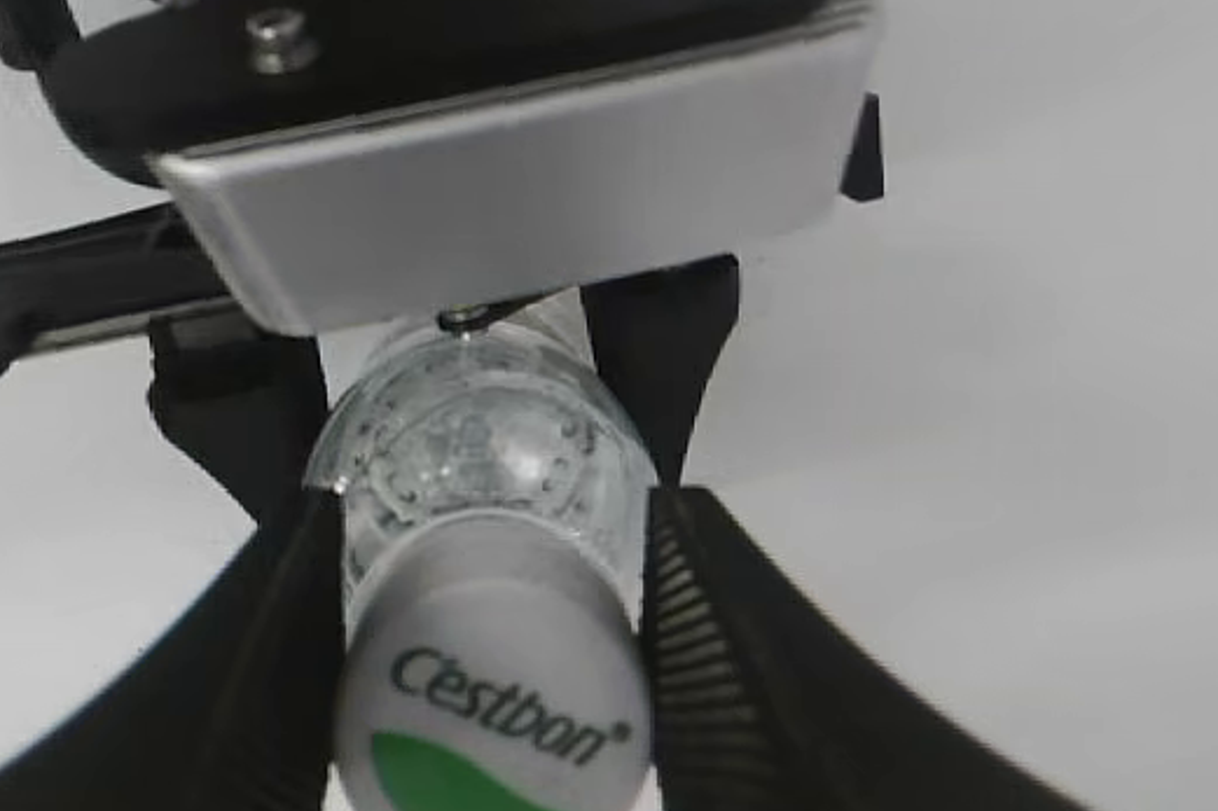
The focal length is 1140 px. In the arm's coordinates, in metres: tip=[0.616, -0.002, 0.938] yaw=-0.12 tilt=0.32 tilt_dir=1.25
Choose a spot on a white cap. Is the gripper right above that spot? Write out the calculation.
White cap: at (487, 742)
Going straight down, the gripper lands at: (499, 576)
Offset right in the image ≈ -0.003 m
Offset up in the image ≈ -0.010 m
Image right, in the arm's axes = (cos(yaw), sin(yaw)) = (cos(-0.12), sin(-0.12)) = (0.993, -0.120)
Image up, in the arm's axes = (-sin(yaw), cos(yaw)) = (0.120, 0.993)
Move = offset right * image right + offset up * image up = -0.003 * (0.993, -0.120) + (-0.010) * (0.120, 0.993) = (-0.004, -0.010) m
Target = tip + move = (0.616, -0.002) + (-0.004, -0.010) = (0.612, -0.012) m
Distance to move = sqrt((-0.004)^2 + (-0.010)^2) = 0.011 m
Lined up (within 0.02 m)? 0.011 < 0.02, so yes
